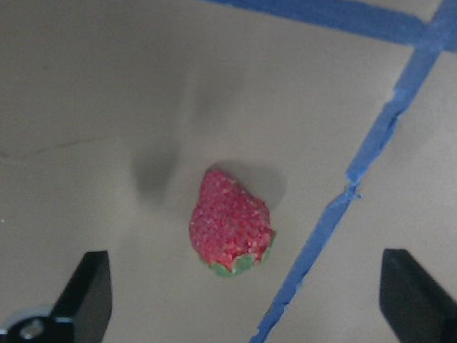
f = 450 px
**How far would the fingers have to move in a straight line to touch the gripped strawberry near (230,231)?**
0.014 m.

